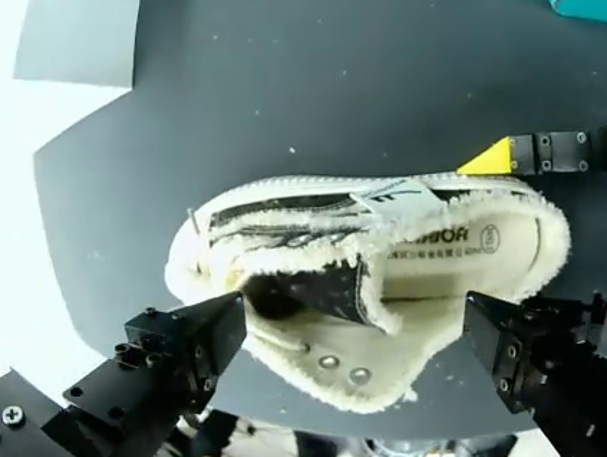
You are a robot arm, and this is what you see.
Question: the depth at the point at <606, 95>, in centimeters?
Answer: 11.4 centimeters

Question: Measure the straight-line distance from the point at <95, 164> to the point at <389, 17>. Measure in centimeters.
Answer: 35.0 centimeters

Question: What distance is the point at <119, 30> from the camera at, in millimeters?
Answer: 221 millimeters

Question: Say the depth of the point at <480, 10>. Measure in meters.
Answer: 0.136 meters

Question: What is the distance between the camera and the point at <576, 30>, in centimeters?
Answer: 10.9 centimeters

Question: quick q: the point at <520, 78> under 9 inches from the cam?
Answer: yes

